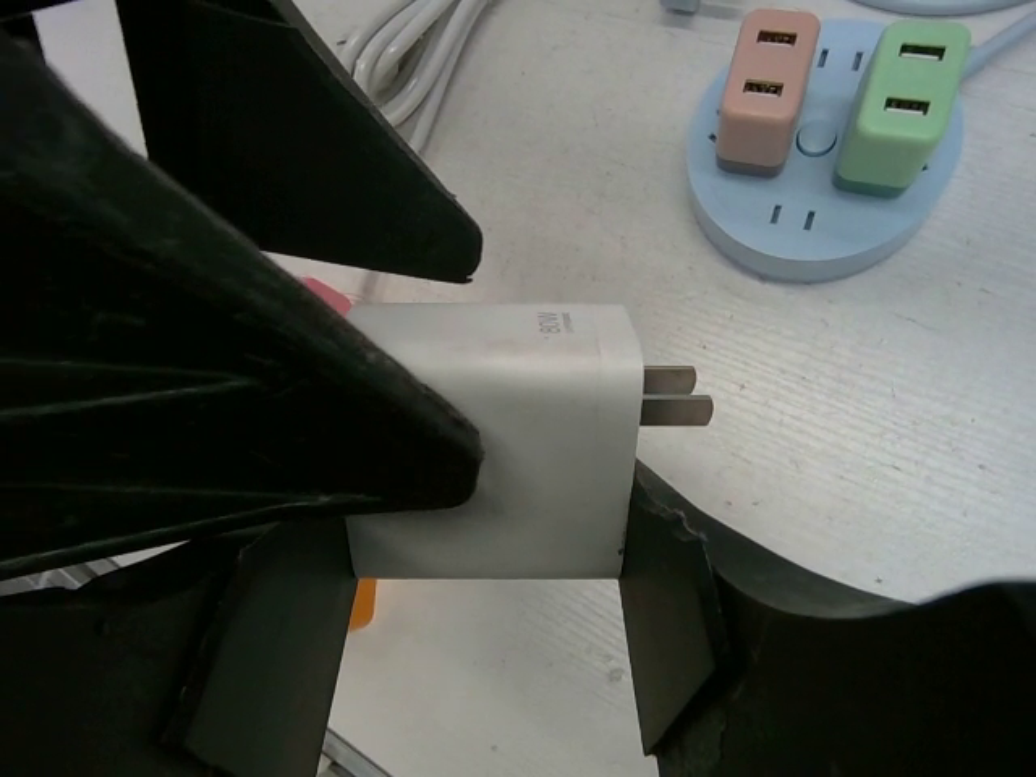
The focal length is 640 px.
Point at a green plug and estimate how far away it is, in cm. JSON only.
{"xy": [897, 125], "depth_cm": 19.7}
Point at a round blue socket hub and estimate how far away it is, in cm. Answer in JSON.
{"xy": [789, 227], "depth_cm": 24.7}
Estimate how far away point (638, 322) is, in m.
0.291
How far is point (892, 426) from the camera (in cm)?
25.3
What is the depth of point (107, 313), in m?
0.067
